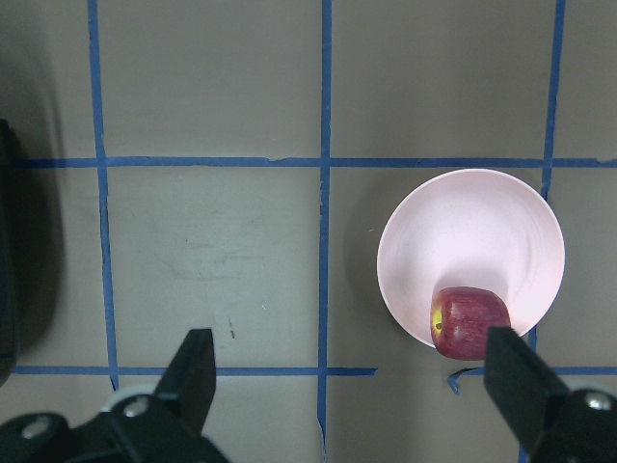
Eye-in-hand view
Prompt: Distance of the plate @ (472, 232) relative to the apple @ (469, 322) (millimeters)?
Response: 109 millimeters

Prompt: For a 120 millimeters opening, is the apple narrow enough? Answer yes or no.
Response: yes

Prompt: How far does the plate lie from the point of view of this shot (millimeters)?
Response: 492 millimeters

